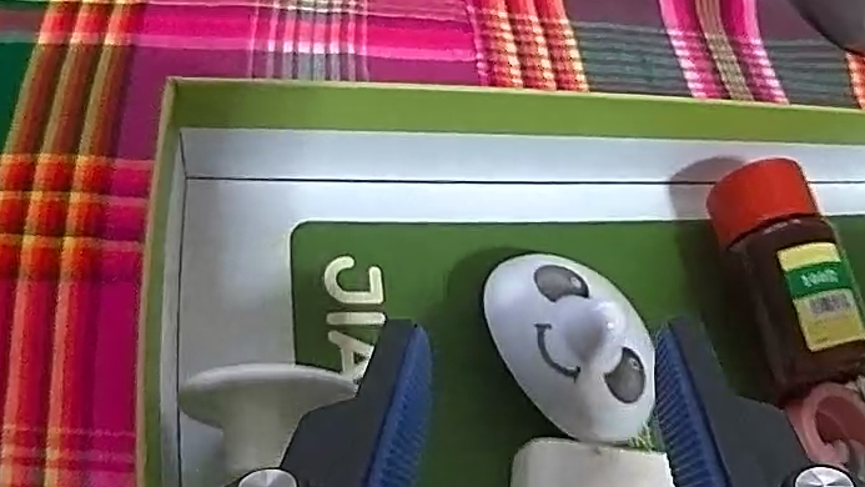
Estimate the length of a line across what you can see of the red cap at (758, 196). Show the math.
Physical size ≈ 2.5 cm
Opposite edges: (709, 214), (805, 181)
Size in pixels = √((805 − 709)² + (214 − 181)²) = 102 px
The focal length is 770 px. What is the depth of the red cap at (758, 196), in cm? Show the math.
Depth = focal length × physical size ÷ size in pixels = 770 × 2.5 ÷ 102 = 18.9 cm
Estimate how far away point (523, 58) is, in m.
0.225
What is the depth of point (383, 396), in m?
0.096
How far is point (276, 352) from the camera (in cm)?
14.9
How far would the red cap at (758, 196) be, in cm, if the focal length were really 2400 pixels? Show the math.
Depth = focal length × physical size ÷ size in pixels = 2400 × 2.5 ÷ 102 = 58.8 cm
